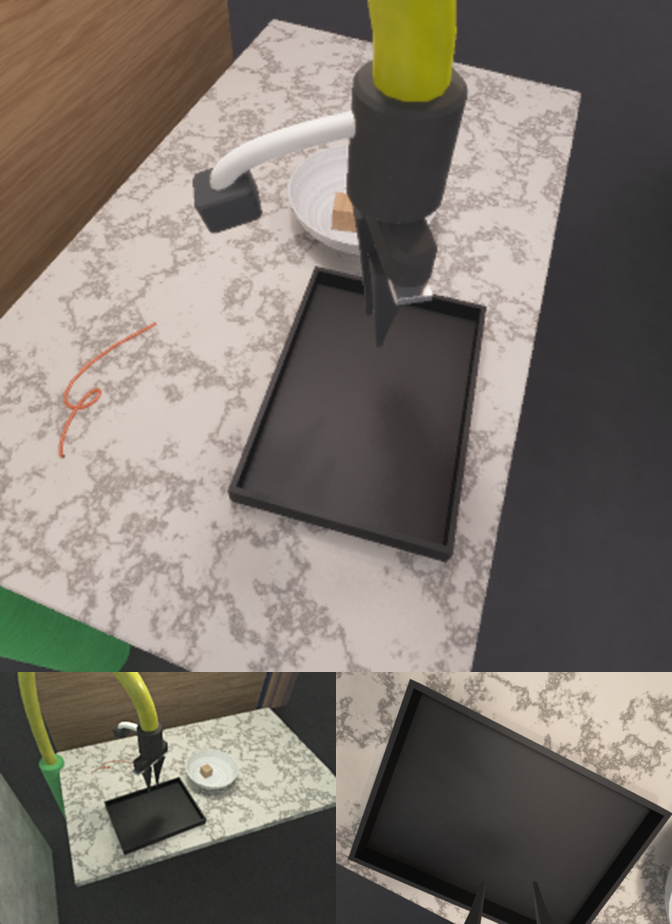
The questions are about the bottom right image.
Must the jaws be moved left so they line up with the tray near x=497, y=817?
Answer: Yes.
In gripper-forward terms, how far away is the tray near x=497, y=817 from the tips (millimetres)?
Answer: Still 112 mm.
